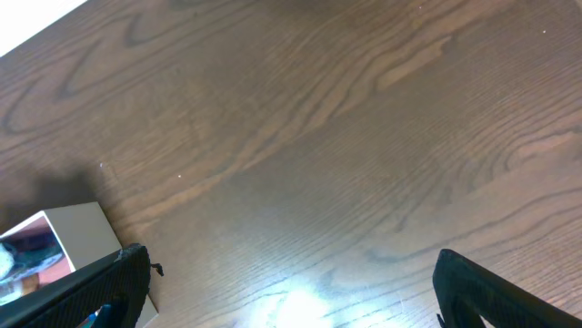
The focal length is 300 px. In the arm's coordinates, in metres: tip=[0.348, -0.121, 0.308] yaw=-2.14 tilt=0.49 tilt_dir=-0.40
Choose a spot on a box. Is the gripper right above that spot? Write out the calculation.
Box: at (77, 222)
Going straight down, the gripper lands at: (310, 200)
Offset right in the picture ≈ -0.303 m
Offset up in the picture ≈ -0.029 m
Picture right, in the arm's axes = (cos(yaw), sin(yaw)) = (cos(-2.14), sin(-2.14)) = (-0.539, -0.842)
Picture up, in the arm's axes = (-sin(yaw), cos(yaw)) = (0.842, -0.539)
Move = offset right × picture right + offset up × picture up = -0.303 × (-0.539, -0.842) + (-0.029) × (0.842, -0.539) = (0.139, 0.271) m
Goal = tip + move = (0.348, -0.121) + (0.139, 0.271) = (0.487, 0.150) m
Distance to move = √(0.139² + 0.271²) = 0.305 m
Lined up (within 0.02 m)? 0.305 ≥ 0.02, so no
